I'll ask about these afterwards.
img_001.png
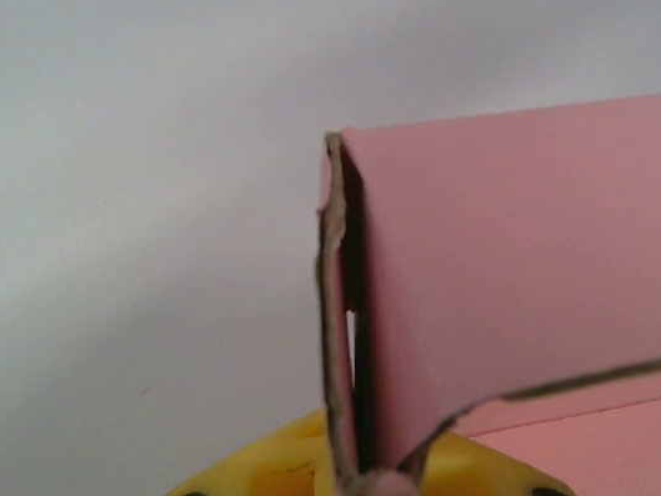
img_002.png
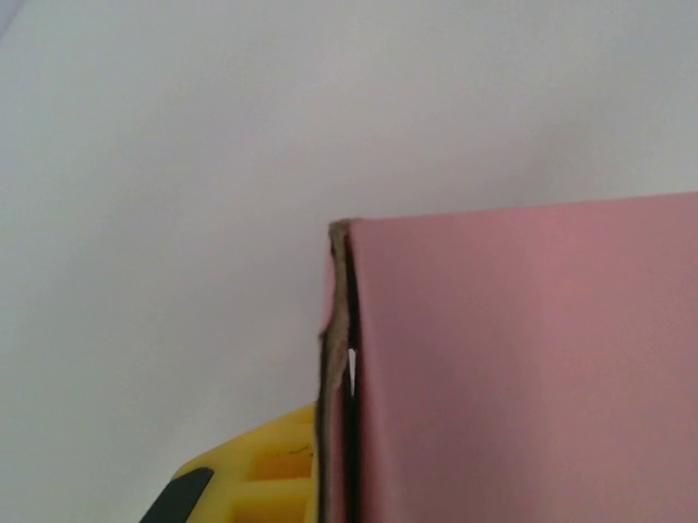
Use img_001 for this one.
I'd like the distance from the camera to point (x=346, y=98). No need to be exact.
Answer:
Approximately 0.23 meters.
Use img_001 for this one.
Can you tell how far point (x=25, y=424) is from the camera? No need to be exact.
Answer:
Approximately 0.14 meters.
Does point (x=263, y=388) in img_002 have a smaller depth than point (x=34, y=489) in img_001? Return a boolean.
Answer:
False
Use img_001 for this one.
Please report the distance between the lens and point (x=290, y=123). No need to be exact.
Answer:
Approximately 0.22 meters.
